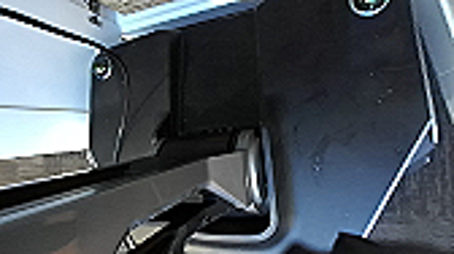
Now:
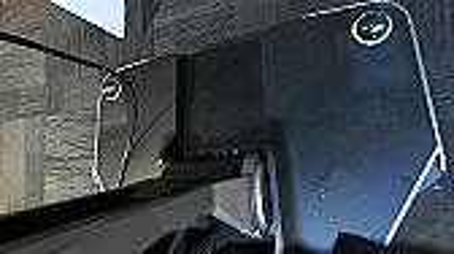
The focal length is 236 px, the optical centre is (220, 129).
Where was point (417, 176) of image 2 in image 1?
[409, 150]
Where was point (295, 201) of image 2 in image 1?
[290, 175]
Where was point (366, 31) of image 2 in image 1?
[363, 1]
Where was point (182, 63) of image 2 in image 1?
[174, 39]
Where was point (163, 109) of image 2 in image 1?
[156, 87]
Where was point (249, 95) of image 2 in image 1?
[244, 72]
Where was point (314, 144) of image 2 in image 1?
[309, 119]
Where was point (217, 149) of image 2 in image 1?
[212, 128]
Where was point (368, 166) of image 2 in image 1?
[362, 139]
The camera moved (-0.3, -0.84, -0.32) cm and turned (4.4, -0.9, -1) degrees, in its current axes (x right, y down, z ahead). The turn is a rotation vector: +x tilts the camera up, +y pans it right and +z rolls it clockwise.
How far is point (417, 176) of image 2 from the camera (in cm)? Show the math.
Match in image 1: (409, 150)
Lens distortion: small
Corrected for the turn = (409, 150) rotated by (-4.4, 0.9, 1) degrees = (417, 172)
Shift in y = 172 − 176 = -4 px, too small to triangulate
Estimated depth ≈ 32.1 cm
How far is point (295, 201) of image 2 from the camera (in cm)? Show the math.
Match in image 1: (290, 175)
Lens distortion: small
Corrected for the turn = (290, 175) rotated by (-4.4, 0.9, 1) degrees = (294, 196)
Shift in y = 196 − 201 = -5 px, too small to triangulate
Estimated depth ≈ 37.4 cm
